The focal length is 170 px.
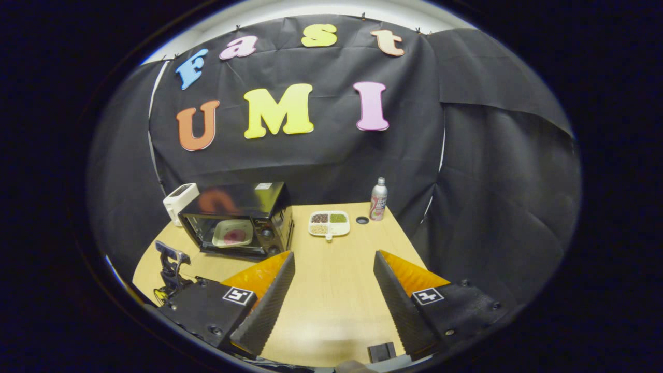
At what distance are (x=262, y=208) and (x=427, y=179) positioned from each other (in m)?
0.864

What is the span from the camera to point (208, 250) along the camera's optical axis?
15.31 inches

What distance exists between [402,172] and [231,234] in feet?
2.734

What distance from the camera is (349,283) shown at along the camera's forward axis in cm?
37.1

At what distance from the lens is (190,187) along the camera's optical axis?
0.594 meters

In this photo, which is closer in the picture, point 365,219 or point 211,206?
point 211,206

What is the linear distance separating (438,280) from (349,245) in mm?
465

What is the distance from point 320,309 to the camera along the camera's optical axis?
0.295 meters

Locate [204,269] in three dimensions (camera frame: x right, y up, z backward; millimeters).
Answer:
(-427, -299, -361)

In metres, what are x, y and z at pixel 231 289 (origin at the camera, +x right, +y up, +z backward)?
(-0.058, -0.065, -0.065)

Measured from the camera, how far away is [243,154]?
71.9cm

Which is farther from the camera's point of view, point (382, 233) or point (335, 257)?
point (382, 233)

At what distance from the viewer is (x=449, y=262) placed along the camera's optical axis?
67.7 centimetres

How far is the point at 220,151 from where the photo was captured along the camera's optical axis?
2.230ft

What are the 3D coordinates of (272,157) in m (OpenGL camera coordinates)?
(-0.285, 0.180, -0.742)

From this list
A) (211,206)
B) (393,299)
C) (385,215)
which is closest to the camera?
(393,299)

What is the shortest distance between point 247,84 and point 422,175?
3.594 ft

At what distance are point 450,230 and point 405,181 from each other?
41.7 centimetres

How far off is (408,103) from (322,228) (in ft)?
2.548

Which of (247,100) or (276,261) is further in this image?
(247,100)

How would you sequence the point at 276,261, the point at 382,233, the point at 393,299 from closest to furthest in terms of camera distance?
the point at 393,299 < the point at 276,261 < the point at 382,233

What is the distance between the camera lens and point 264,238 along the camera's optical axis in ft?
1.270

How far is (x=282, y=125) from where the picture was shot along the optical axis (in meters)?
0.693
